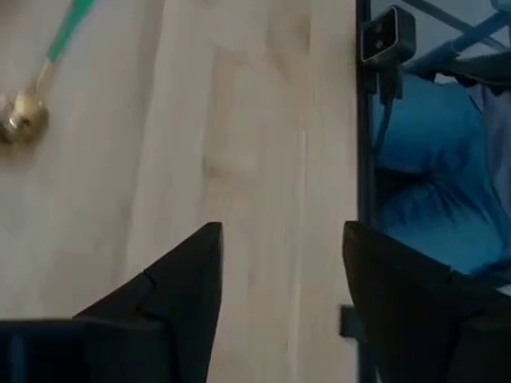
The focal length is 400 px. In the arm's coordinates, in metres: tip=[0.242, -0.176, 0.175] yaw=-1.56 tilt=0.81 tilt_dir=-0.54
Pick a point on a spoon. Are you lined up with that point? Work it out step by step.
Spoon: pixel (17, 121)
Spot straight below the gripper: (136, 281)
Error right in the picture: about -0.083 m
Error up in the picture: about 0.089 m
Picture right, in the arm's axes = (cos(yaw), sin(yaw)) = (cos(-1.56), sin(-1.56)) = (0.011, -1.000)
Picture up, in the arm's axes = (-sin(yaw), cos(yaw)) = (1.000, 0.011)
Move = error right * picture right + error up * picture up = -0.083 * (0.011, -1.000) + 0.089 * (1.000, 0.011) = (0.088, 0.084) m
Target = tip + move = (0.242, -0.176) + (0.088, 0.084) = (0.330, -0.092) m
Distance to move = sqrt(0.088^2 + 0.084^2) = 0.122 m
Lined up (within 0.02 m)? 0.122 >= 0.02, so no
